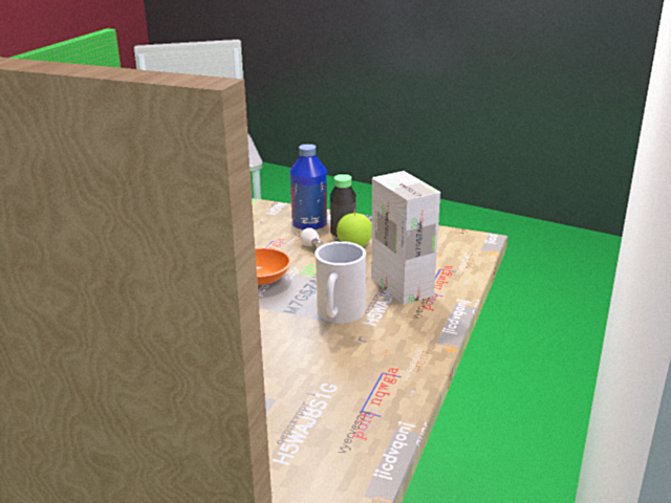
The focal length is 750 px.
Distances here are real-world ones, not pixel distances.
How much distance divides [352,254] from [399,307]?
113 millimetres

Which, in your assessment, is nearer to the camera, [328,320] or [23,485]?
[23,485]

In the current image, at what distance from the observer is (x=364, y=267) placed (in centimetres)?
112.3

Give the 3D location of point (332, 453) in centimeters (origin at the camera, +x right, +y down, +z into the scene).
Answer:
(-0.3, 23.7, 88.6)

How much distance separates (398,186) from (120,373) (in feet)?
2.579

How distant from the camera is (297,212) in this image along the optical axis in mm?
1422

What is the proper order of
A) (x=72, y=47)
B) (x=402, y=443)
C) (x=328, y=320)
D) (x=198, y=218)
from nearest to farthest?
(x=198, y=218)
(x=402, y=443)
(x=328, y=320)
(x=72, y=47)

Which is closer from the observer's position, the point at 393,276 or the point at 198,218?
the point at 198,218

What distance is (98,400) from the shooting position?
1.402 ft

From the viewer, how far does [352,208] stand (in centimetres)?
138.2

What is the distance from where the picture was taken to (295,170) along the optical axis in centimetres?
139.4

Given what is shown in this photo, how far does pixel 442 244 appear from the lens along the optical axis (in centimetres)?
137.0

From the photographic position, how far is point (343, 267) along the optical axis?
1095mm

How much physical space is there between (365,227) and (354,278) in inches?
9.33

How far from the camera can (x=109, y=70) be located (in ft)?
1.130

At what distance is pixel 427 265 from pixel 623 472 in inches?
29.57

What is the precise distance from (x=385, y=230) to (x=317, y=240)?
193 mm

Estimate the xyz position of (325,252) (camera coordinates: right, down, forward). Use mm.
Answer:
(-15, 1, 1154)

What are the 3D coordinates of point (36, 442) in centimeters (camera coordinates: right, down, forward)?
(-18.5, 11.8, 46.7)

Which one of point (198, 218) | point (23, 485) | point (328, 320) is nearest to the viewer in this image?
point (198, 218)

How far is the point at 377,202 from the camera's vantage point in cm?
118.2

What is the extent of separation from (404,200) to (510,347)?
160.7cm

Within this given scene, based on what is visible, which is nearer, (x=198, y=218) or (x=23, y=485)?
(x=198, y=218)
